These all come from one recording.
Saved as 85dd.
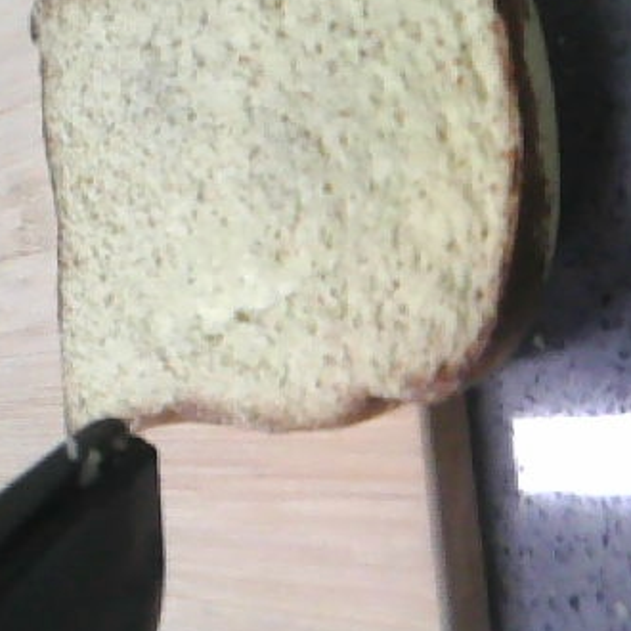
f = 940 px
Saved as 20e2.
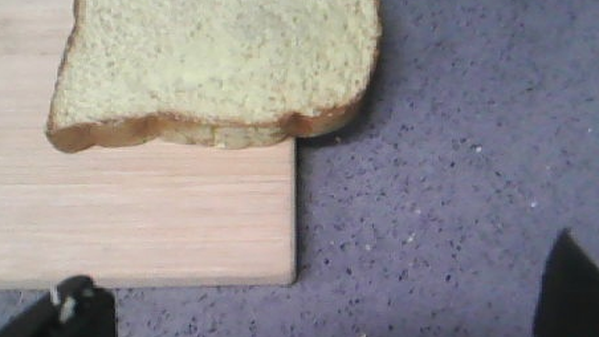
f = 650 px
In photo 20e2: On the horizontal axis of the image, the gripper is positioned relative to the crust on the right.
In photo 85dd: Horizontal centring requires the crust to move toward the left.
